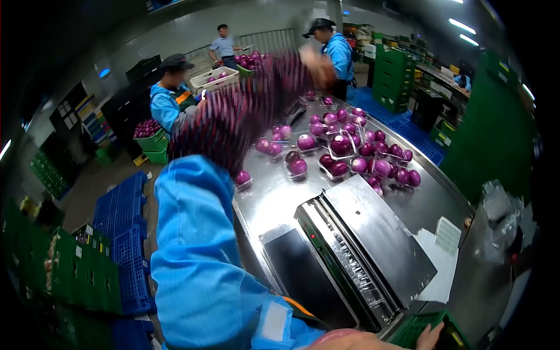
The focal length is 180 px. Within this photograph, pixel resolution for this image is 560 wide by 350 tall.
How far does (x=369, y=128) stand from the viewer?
1.101 metres

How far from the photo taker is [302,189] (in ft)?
2.845

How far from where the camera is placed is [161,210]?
17.0cm

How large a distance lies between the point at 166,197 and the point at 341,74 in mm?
1470

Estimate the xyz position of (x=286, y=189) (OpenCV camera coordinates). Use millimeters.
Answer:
(81, 45, 882)

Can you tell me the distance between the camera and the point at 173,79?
1.059m

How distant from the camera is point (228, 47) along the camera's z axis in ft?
10.593

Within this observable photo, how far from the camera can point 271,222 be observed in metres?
0.740

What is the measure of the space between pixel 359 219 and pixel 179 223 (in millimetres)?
534

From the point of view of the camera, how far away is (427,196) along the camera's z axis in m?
0.651

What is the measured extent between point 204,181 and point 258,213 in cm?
60.8

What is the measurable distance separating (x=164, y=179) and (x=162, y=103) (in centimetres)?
119.8

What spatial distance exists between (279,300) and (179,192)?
0.162 m

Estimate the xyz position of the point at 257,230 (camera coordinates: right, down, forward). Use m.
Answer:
(-0.052, 0.208, 0.719)

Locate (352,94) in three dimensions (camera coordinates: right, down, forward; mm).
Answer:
(768, -803, 1408)

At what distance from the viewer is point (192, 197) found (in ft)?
0.591

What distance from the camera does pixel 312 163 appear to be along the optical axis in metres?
0.969
